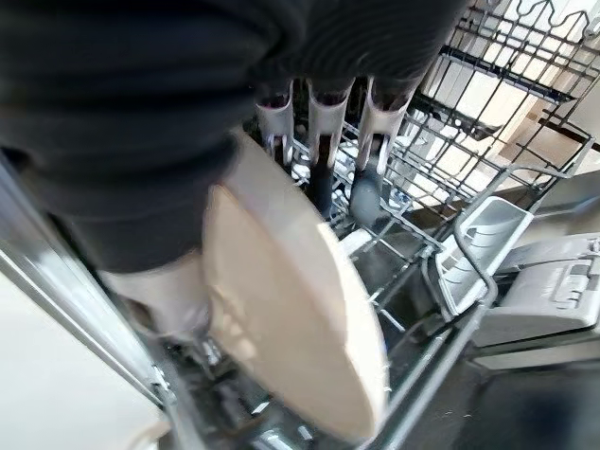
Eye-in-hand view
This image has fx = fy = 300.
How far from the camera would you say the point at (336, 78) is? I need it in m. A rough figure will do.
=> About 0.07 m.
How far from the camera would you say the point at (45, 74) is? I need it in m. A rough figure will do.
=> About 0.04 m.
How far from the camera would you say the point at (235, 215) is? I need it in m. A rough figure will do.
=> About 0.07 m.
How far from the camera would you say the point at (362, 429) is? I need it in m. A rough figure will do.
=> About 0.10 m.
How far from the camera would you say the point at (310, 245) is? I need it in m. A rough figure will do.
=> About 0.08 m.
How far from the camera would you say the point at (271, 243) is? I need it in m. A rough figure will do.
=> About 0.07 m.
